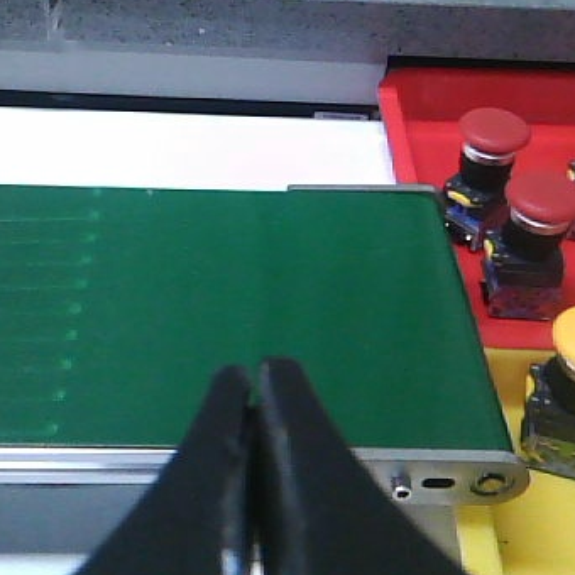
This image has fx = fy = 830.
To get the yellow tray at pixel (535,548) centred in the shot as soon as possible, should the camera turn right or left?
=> right
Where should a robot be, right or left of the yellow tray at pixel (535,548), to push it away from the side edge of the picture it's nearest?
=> right
